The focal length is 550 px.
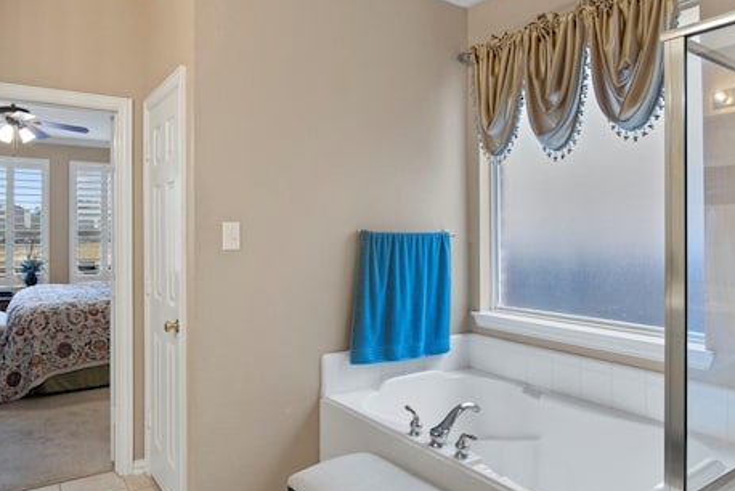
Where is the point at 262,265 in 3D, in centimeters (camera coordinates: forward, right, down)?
(243, -47, 9)

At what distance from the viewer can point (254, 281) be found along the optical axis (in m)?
2.42

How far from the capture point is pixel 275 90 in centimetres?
248

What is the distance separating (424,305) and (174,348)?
126 cm

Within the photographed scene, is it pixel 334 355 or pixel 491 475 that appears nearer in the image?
pixel 491 475

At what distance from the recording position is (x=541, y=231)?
9.80 ft

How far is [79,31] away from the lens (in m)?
2.78

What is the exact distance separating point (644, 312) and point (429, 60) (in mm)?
1661

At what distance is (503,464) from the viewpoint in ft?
8.41

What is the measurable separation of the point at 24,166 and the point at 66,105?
4.53m

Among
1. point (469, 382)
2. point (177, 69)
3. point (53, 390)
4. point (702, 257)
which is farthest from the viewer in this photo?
point (53, 390)

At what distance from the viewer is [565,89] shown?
2549 millimetres

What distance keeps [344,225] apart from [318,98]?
612 mm

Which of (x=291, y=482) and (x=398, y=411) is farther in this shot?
(x=398, y=411)

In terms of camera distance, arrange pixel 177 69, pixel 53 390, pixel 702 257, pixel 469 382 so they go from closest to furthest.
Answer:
pixel 702 257 < pixel 177 69 < pixel 469 382 < pixel 53 390

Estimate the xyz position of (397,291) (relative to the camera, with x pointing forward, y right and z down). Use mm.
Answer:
(2763, 145, 228)

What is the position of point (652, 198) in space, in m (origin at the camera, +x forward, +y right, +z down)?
(2.52, 1.26, -0.21)

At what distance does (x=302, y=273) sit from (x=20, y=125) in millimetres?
3651

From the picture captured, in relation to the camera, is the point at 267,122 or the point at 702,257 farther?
the point at 267,122

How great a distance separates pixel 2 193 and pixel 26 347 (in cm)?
317

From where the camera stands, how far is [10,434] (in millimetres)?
3440

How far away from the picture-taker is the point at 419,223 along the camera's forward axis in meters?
3.00

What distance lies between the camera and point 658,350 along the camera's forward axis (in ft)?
7.75
